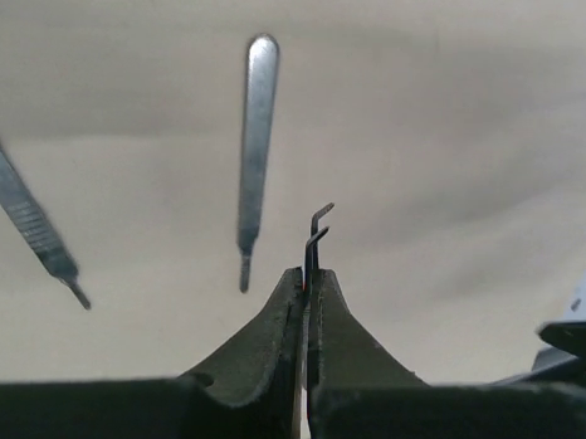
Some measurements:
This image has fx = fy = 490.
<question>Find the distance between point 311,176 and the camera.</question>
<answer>Depth: 8.3 in.</answer>
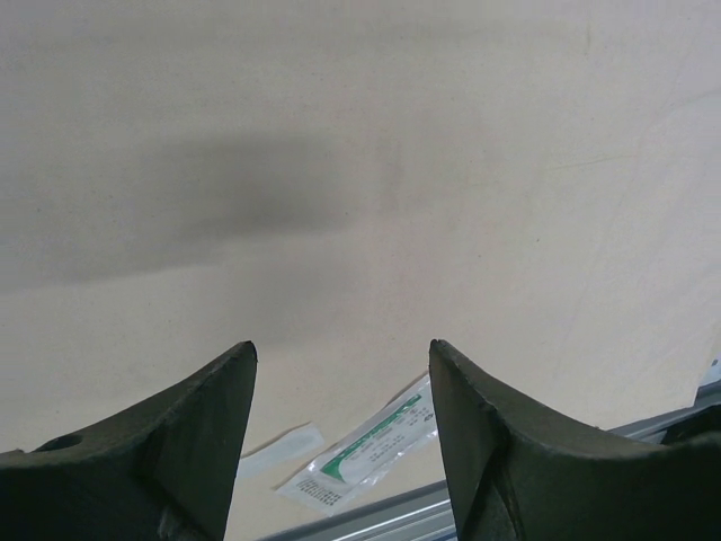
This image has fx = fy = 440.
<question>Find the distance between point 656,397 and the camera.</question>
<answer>Depth: 14.7 in.</answer>
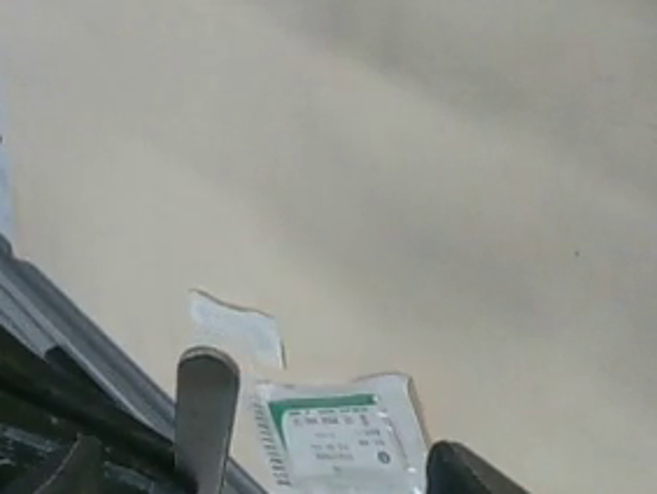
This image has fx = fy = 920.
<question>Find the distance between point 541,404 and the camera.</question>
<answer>Depth: 10.9 in.</answer>
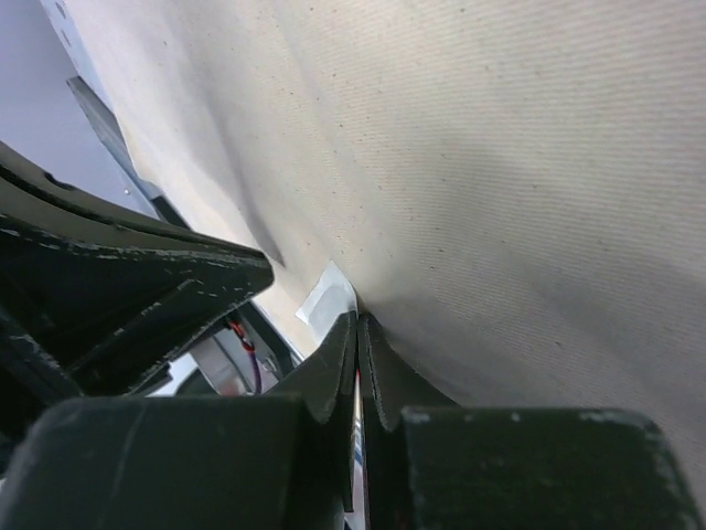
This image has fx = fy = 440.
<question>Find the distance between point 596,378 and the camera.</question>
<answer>Depth: 2.9 in.</answer>
